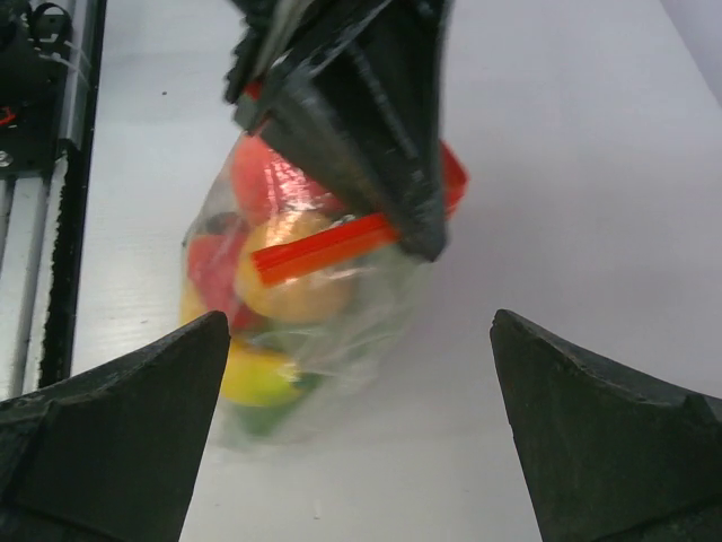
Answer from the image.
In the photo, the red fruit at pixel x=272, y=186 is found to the left of the gripper.
